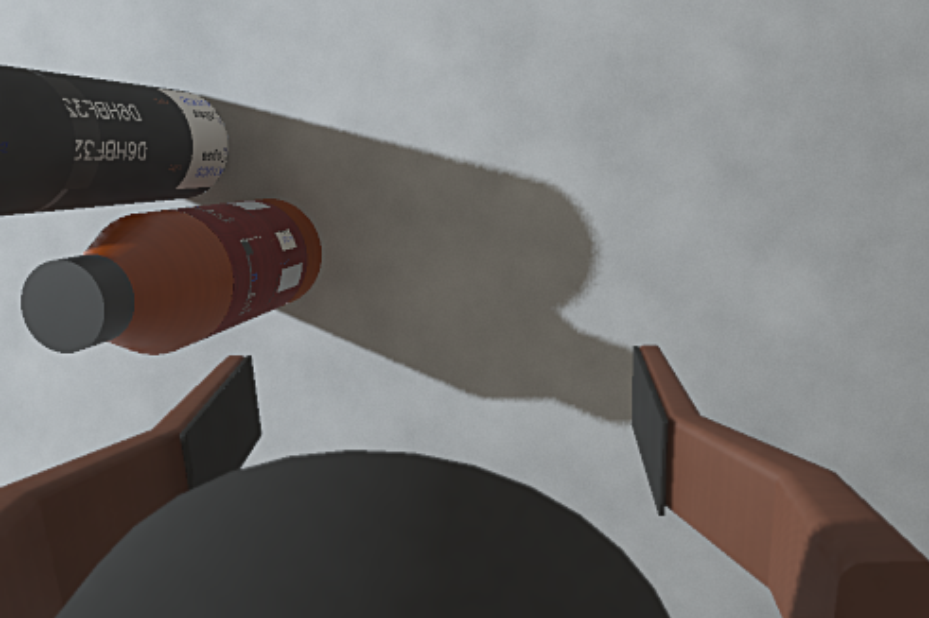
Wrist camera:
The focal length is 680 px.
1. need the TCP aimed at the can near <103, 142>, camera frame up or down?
In the wrist camera frame, the gripper points at the can near <103, 142> by going up.
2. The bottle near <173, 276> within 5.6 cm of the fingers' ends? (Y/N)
N.
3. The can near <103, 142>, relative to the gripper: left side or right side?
In the photo, the can near <103, 142> is found to the left of the gripper.
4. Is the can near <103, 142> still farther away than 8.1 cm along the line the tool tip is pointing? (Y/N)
Y.
